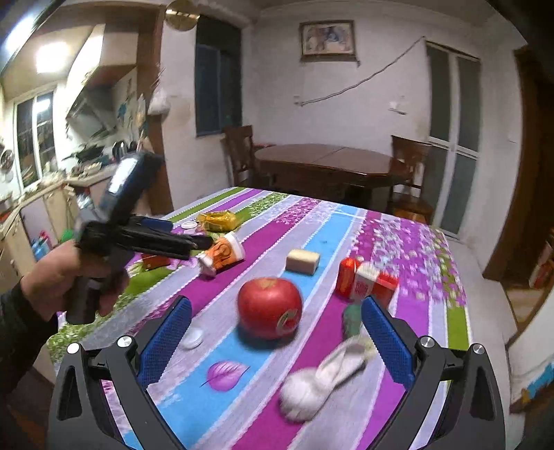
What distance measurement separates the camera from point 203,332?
0.766ft

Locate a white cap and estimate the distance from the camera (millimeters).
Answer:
(194, 338), 224 millimeters

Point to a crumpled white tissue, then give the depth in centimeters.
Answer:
[318,377], 15.4 centimeters

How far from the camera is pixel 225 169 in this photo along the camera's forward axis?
1.972 metres

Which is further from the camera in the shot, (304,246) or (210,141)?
(210,141)

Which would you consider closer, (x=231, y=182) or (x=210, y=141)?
(x=210, y=141)

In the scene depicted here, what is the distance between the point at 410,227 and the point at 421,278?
0.716 ft

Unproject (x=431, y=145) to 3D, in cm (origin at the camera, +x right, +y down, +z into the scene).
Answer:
(145.0, -84.8, 146.0)

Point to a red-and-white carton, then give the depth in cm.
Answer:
(367, 282), 24.8 cm

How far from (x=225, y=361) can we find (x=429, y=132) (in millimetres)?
2249

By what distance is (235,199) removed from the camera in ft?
2.119

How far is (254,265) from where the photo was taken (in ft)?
1.168

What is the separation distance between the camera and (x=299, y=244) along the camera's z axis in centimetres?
41.3

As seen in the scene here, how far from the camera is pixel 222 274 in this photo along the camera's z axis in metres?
0.334

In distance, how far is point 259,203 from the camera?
2.002ft

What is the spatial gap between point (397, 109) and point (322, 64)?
2.821 ft

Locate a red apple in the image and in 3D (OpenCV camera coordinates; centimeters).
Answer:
(270, 306), at (-0.6, 7.0, 20.4)

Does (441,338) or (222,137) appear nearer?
(441,338)

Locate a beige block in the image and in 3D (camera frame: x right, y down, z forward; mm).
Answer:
(302, 261), at (40, 39, 326)

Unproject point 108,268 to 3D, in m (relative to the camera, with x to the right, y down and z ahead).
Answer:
(-0.159, 0.030, 0.153)

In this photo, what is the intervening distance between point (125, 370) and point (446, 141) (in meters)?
2.396

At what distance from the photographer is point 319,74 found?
1.643m
